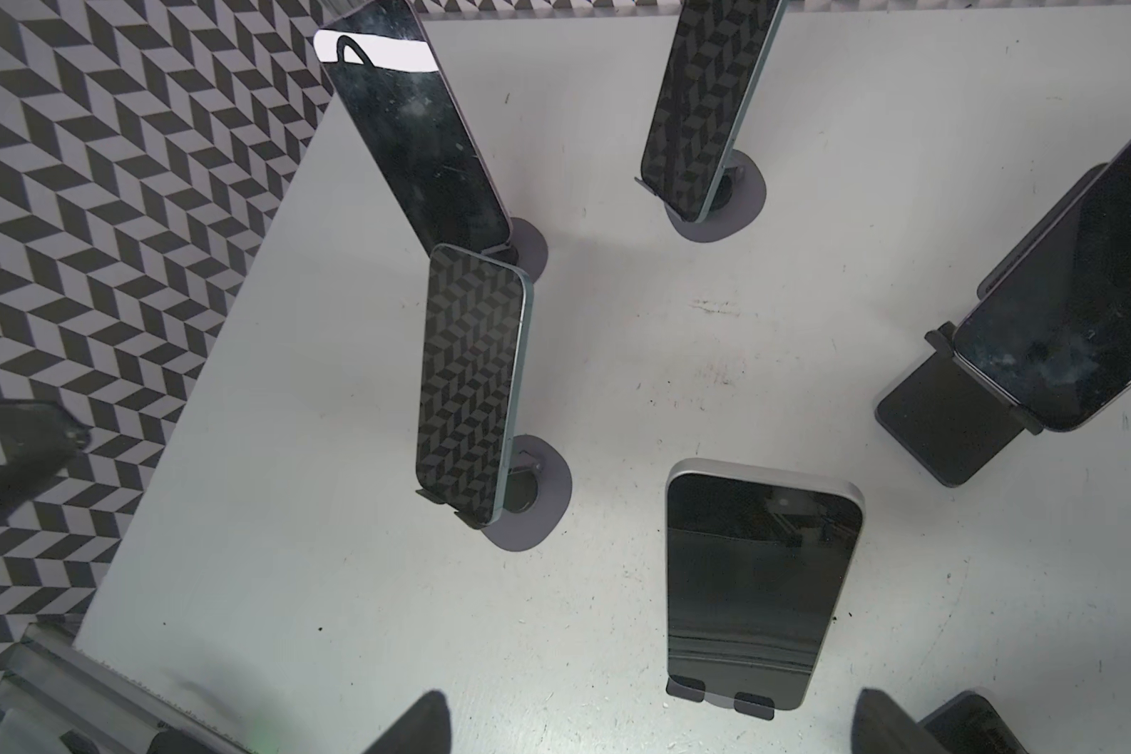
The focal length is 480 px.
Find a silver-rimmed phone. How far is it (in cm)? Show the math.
Location: (761, 584)
Endpoints: (666, 575), (835, 606)
Size in the image = sqrt((835 - 666)^2 + (606 - 575)^2) = 172 px
Real size: about 6.7 cm
Depth = focal length * real size / size in the image = 480 * 6.7 / 172 = 18.7 cm
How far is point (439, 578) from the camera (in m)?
0.383
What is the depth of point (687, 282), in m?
0.395
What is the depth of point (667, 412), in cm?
37.1
